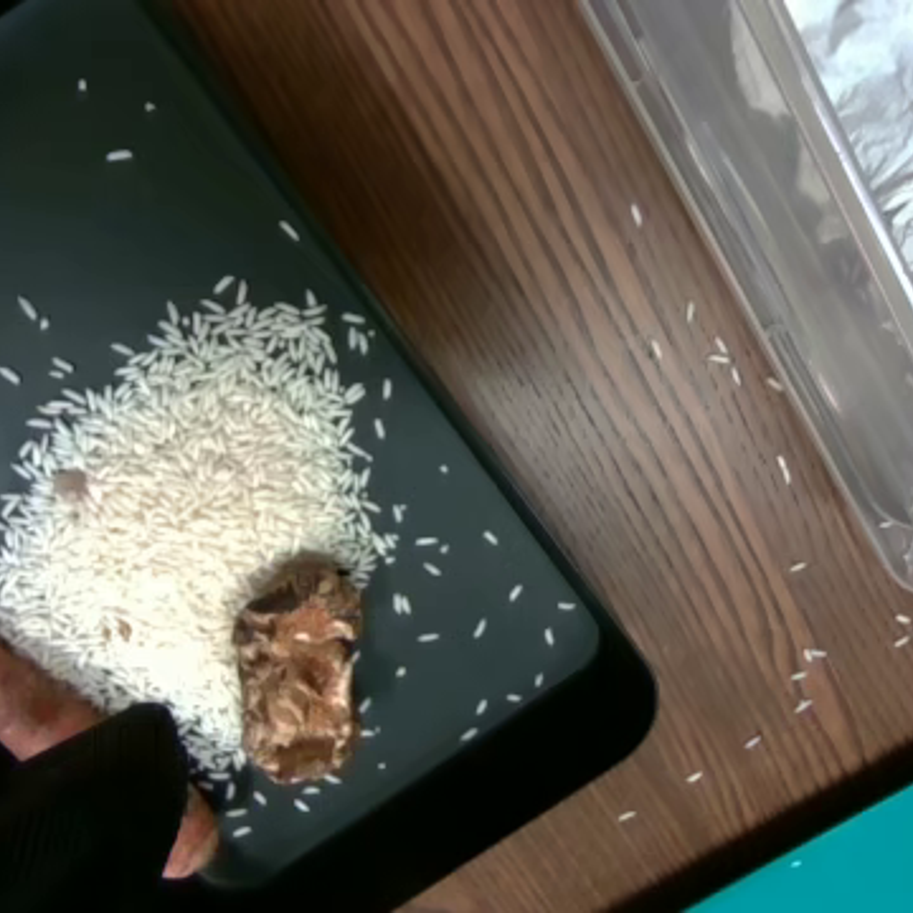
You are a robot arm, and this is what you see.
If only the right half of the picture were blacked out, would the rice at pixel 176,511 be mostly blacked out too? no
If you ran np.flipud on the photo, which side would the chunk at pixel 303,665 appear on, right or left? left
